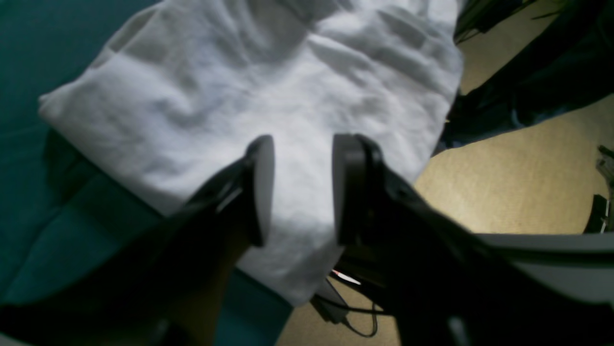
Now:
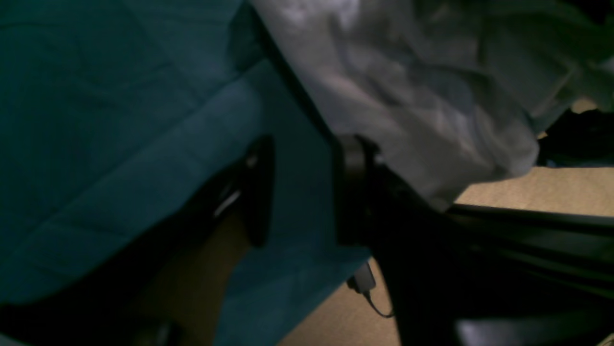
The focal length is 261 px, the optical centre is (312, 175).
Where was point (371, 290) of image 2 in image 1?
[347, 316]
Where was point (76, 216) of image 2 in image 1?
out of view
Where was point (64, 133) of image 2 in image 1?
out of view
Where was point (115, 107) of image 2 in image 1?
out of view
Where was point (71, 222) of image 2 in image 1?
out of view
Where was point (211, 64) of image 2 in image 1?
[29, 206]
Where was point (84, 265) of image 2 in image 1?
out of view
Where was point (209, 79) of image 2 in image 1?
[30, 223]
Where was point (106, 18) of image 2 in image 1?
out of view
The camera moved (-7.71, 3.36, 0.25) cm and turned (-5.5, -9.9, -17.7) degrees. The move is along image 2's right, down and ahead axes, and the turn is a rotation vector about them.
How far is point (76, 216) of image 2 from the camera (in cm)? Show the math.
Same point in image 1: out of view, so can't triangulate
Estimated depth ≈ 18.5 cm
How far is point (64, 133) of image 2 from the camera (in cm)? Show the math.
Same point in image 1: out of view, so can't triangulate
Estimated depth ≈ 18.7 cm
